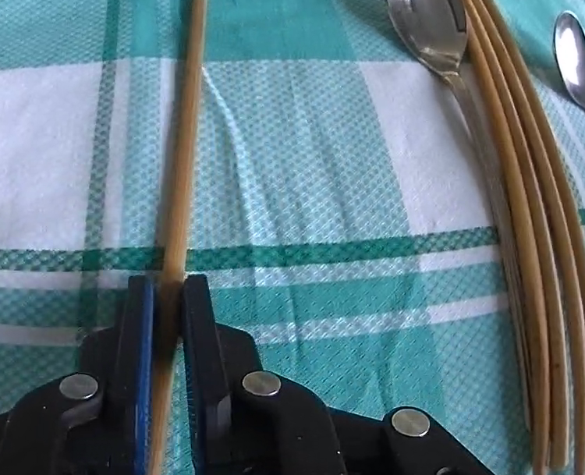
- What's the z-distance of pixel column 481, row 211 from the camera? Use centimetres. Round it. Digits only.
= 16
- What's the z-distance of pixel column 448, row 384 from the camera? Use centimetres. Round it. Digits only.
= 13
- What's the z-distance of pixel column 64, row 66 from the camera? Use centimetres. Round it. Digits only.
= 16
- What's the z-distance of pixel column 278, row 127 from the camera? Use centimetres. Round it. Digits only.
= 16
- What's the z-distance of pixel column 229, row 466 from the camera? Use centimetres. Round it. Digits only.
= 7
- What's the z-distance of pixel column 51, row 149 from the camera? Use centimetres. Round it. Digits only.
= 14
